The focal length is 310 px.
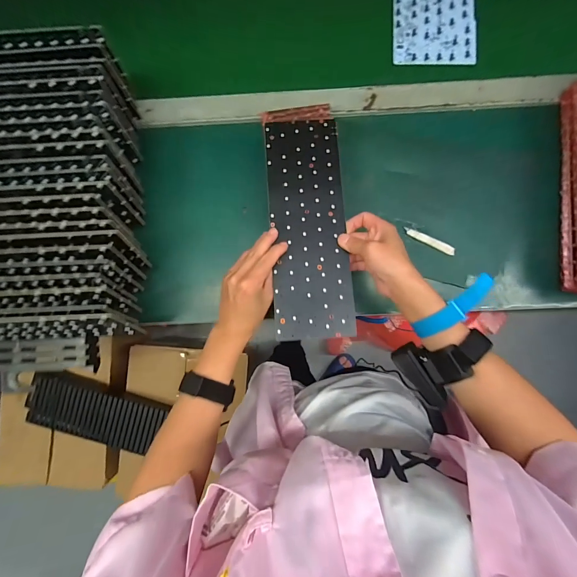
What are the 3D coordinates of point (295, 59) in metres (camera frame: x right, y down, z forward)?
(0.015, -0.483, 0.659)

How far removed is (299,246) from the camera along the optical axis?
1.254ft

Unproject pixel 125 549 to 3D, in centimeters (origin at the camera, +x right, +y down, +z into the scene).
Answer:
(-12.0, 19.2, 23.1)

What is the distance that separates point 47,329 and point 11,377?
0.129 m

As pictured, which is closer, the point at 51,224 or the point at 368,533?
the point at 368,533

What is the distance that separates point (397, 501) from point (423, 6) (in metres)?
0.649

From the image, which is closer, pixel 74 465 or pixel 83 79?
pixel 83 79

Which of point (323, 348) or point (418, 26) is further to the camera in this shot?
point (323, 348)

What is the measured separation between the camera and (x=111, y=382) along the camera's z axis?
38.27 inches

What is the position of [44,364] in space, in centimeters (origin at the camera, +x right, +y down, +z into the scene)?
(-37.8, 11.8, 48.6)

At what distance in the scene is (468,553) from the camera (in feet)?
0.556

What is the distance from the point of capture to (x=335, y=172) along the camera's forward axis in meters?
0.399

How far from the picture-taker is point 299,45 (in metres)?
0.644

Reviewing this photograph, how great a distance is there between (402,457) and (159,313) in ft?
1.243

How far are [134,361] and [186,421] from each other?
2.487 ft

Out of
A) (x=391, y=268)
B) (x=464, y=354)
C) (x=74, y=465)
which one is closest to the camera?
(x=464, y=354)

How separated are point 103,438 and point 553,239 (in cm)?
120.0

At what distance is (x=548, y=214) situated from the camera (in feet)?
1.529

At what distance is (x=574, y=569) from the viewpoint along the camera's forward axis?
0.493ft

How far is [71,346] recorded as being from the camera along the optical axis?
1.511 ft

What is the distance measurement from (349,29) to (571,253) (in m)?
0.568

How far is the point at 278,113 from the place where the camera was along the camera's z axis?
471 mm

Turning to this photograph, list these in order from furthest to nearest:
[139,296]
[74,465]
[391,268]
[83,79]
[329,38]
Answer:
[74,465], [329,38], [139,296], [83,79], [391,268]
